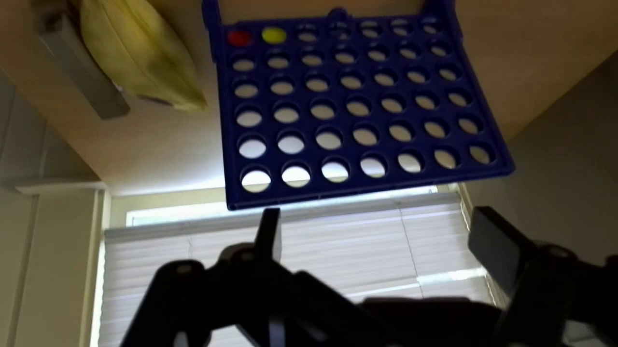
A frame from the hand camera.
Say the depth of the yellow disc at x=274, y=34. 36.9 cm.
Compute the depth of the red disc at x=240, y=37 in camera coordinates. 36.4 cm.
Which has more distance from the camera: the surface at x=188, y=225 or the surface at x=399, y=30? The surface at x=188, y=225.
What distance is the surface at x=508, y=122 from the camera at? 77.0 cm.
